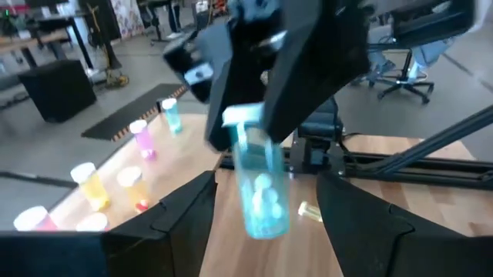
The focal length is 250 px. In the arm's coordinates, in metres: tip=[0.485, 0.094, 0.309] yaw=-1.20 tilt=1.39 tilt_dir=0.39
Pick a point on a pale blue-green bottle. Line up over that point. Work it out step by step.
Pale blue-green bottle: at (258, 188)
Where the gripper would land: (271, 183)
Error right in the picture ≈ -0.006 m
Error up in the picture ≈ -0.003 m
Picture right, in the arm's axes = (cos(yaw), sin(yaw)) = (cos(-1.20), sin(-1.20)) = (0.362, -0.932)
Picture up, in the arm's axes = (-sin(yaw), cos(yaw)) = (0.932, 0.362)
Move = error right · picture right + error up · picture up = -0.006 · (0.362, -0.932) + (-0.003) · (0.932, 0.362) = (-0.005, 0.005) m
New position = tip + move = (0.485, 0.094) + (-0.005, 0.005) = (0.480, 0.099) m
Distance to move = √((-0.005)² + 0.005²) = 0.007 m
Lined up already (within 0.02 m)? 0.007 < 0.02, so yes
